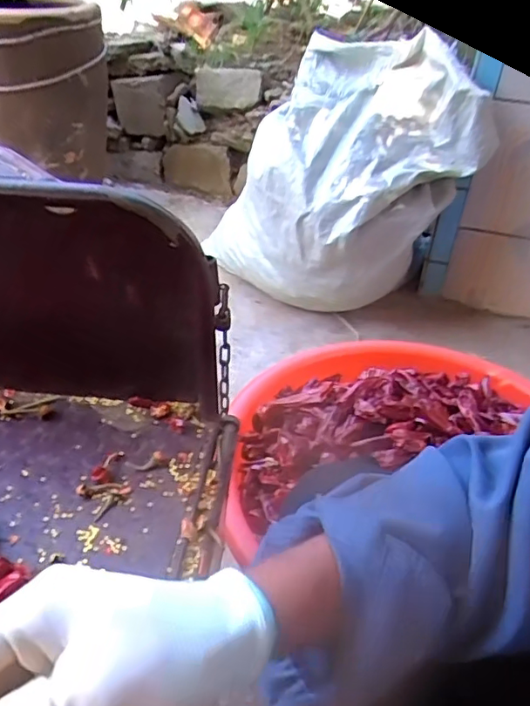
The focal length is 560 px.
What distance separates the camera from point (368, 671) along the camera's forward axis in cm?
31.1

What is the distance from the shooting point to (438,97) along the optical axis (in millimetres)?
1100

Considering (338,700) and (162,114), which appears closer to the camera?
(338,700)

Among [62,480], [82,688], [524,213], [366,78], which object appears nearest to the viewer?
[82,688]

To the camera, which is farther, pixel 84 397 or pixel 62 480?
pixel 84 397

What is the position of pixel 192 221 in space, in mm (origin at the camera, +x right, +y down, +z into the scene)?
(-244, -440, 1880)

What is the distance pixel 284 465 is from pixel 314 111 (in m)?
0.79

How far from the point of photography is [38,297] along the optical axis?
50.9 cm

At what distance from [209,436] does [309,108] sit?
0.91m

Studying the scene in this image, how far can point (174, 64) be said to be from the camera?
1.85 meters

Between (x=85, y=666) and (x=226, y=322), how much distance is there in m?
0.30

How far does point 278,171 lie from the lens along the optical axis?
118.7 centimetres

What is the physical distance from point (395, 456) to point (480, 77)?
0.85 m

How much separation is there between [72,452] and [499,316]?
1.25m

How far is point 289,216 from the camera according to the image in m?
1.22

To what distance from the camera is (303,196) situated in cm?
117.8

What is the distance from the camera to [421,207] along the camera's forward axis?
1192 mm

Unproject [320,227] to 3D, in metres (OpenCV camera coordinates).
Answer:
(0.117, -0.265, 1.187)

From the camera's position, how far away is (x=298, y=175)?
3.871 ft

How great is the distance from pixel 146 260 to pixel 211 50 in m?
2.52

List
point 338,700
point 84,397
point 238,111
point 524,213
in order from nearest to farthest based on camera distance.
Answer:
point 338,700, point 84,397, point 524,213, point 238,111

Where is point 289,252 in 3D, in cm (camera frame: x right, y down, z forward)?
(5.7, -23.1, 128.7)

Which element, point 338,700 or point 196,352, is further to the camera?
point 196,352
